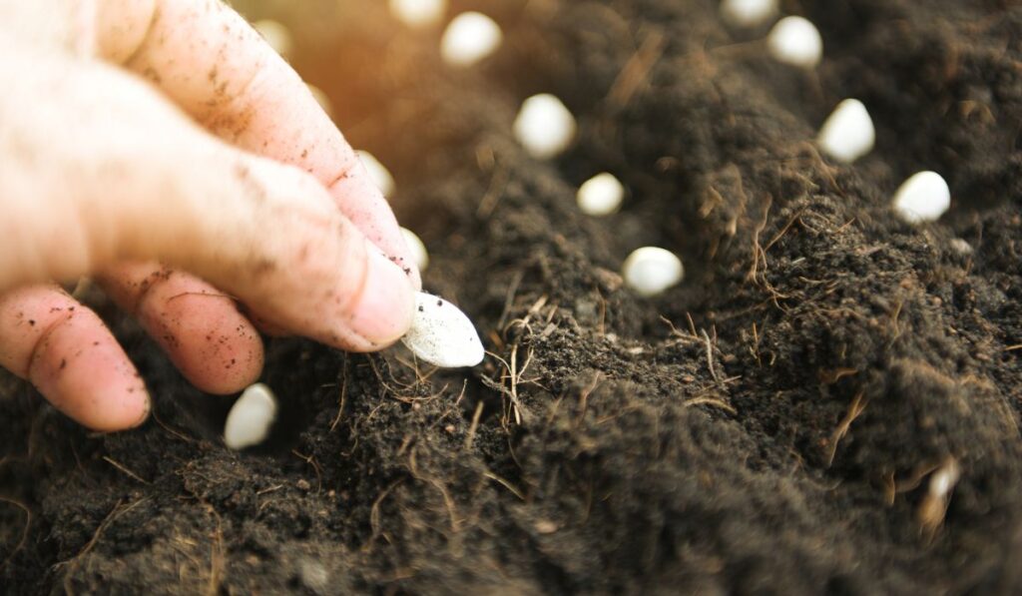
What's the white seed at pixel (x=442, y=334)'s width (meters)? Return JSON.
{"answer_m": 0.010}

